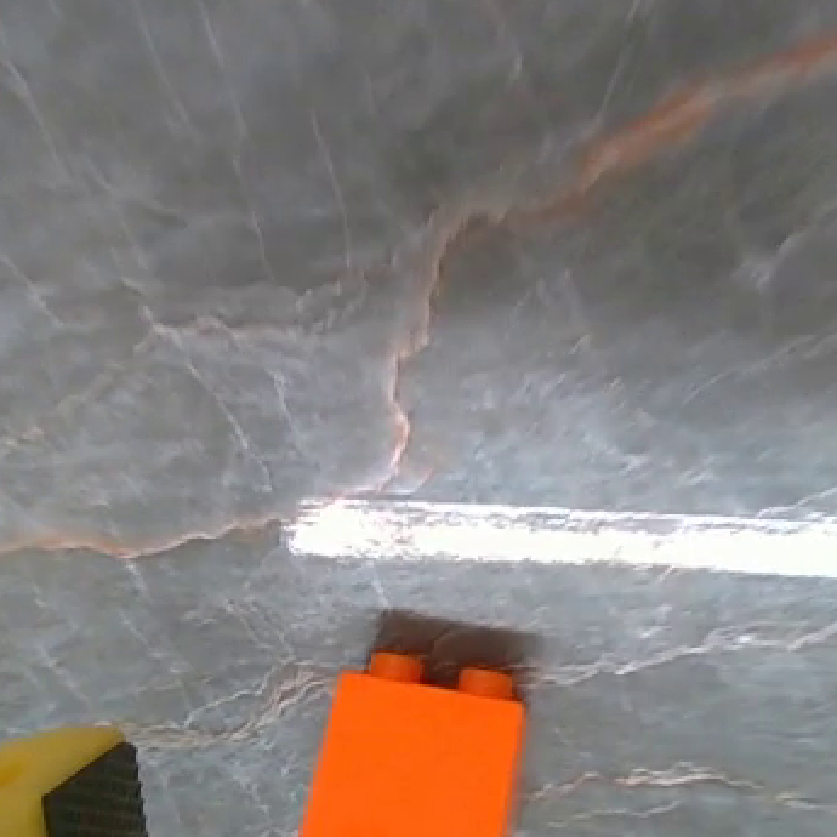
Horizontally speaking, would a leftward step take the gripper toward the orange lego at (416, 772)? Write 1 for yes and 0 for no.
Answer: 1
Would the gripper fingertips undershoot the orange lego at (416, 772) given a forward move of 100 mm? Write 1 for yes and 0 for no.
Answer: 0
